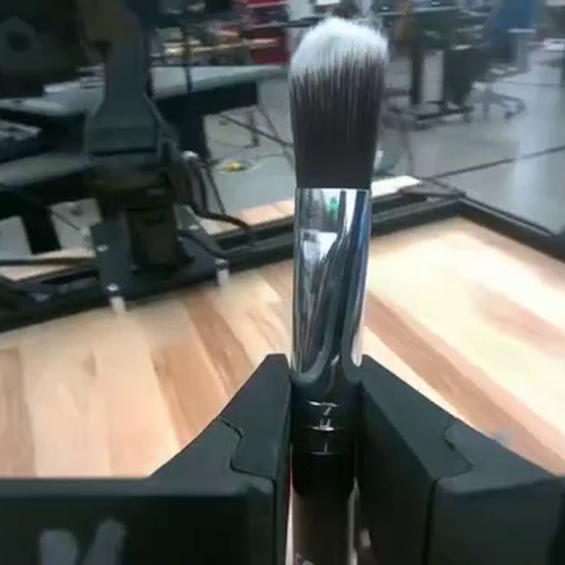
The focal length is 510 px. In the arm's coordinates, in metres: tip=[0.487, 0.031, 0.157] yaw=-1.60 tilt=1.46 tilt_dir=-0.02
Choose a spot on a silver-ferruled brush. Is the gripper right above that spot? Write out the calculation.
Silver-ferruled brush: pixel (331, 174)
Going straight down, the gripper lands: below the picture
Gap right in the picture ≈ 0.002 m
Gap up in the picture ≈ -0.008 m (measured in the arm's xy plane; from this camera angle, the point appears above the landing spot)
Picture right, in the arm's axes = (cos(yaw), sin(yaw)) = (cos(-1.60), sin(-1.60)) = (-0.029, -1.000)
Picture up, in the arm's axes = (-sin(yaw), cos(yaw)) = (1.000, -0.029)
Move = gap right * picture right + gap up * picture up = 0.002 * (-0.029, -1.000) + (-0.008) * (1.000, -0.029) = (-0.008, -0.002) m
New position = tip + move = (0.487, 0.031) + (-0.008, -0.002) = (0.479, 0.029) m
Distance to move = sqrt((-0.008)^2 + (-0.002)^2) = 0.008 m
Lined up (within 0.02 m)? 0.008 < 0.02, so yes
